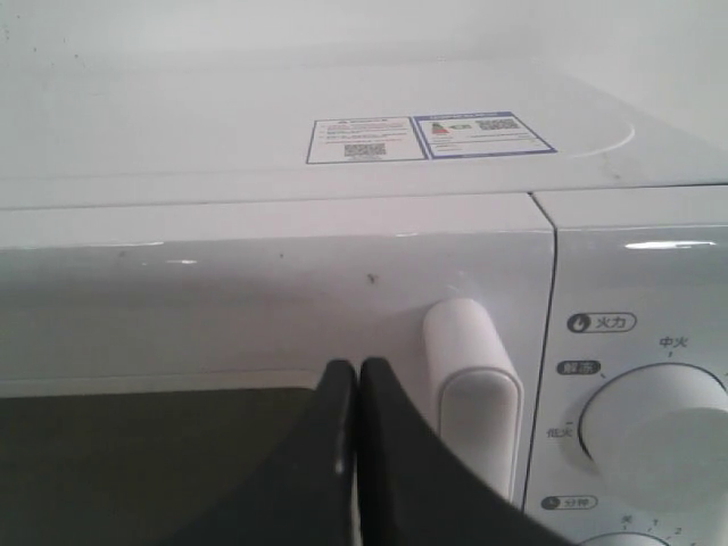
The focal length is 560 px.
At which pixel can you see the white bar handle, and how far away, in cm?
(472, 387), 13.0 cm

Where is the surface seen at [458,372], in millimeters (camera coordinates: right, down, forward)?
(22, 28, 130)

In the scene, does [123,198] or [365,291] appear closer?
[365,291]

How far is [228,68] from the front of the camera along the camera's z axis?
1.436ft

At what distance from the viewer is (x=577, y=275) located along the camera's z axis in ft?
0.512

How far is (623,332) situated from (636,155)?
2.82 inches

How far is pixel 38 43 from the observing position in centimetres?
43.0

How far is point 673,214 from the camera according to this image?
0.158 meters

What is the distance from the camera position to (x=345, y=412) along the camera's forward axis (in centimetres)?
9.2

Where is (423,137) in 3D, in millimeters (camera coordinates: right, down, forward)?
(25, -46, 231)

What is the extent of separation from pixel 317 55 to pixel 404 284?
1.067 feet

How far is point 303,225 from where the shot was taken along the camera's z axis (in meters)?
0.158

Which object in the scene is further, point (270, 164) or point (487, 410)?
point (270, 164)

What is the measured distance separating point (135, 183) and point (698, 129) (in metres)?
0.457

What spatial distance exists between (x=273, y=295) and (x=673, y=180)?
12.9 centimetres

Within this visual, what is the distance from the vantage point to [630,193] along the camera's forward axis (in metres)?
0.170

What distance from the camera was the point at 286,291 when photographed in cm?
15.4

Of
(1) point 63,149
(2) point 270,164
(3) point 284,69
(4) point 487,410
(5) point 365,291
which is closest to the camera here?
(4) point 487,410
